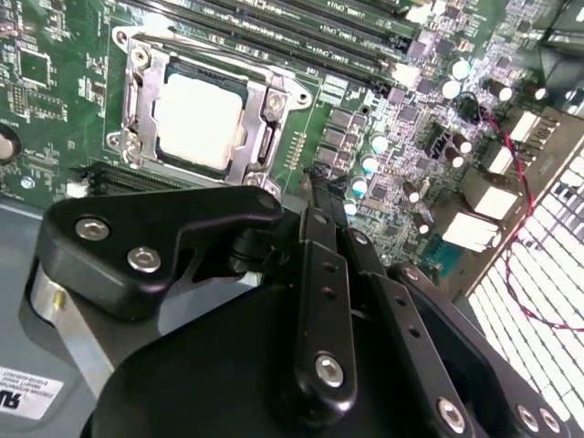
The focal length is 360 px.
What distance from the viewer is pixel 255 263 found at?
0.111 m

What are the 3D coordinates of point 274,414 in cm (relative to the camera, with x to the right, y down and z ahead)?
(-0.3, 3.2, 5.9)

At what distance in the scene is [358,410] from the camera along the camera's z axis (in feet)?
0.214

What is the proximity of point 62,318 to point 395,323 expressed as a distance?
70 mm

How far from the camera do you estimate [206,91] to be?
7.06 inches

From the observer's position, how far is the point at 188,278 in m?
0.095

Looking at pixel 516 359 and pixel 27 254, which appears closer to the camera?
pixel 516 359

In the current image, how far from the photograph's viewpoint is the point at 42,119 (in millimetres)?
203

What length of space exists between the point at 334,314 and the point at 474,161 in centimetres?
15.4

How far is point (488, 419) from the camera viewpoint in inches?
3.08

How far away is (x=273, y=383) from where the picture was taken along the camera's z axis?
6.4cm

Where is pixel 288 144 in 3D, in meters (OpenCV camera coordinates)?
(-0.001, -0.039, 0.197)

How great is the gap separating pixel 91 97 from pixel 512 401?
22.0cm

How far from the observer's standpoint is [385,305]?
0.291 feet

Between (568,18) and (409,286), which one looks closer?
(409,286)

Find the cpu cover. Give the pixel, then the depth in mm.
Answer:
(138,101), 186 mm

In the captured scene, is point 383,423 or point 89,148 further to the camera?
point 89,148

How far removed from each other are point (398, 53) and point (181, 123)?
11.2 centimetres
